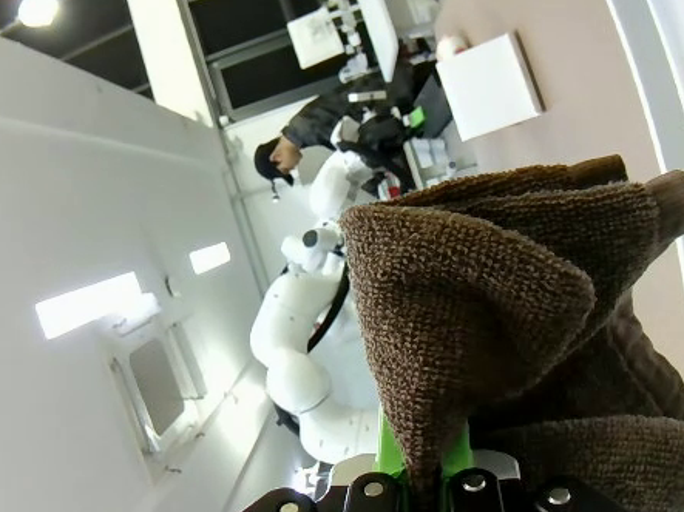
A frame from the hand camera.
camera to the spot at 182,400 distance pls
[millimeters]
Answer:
3387 mm.
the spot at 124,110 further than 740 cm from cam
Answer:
No.
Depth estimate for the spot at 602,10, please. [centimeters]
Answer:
40.1 cm.
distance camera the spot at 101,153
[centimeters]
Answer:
334.9 cm.
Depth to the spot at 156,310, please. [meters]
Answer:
3.432 m.
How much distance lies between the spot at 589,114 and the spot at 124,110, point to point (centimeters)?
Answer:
398.1 cm.
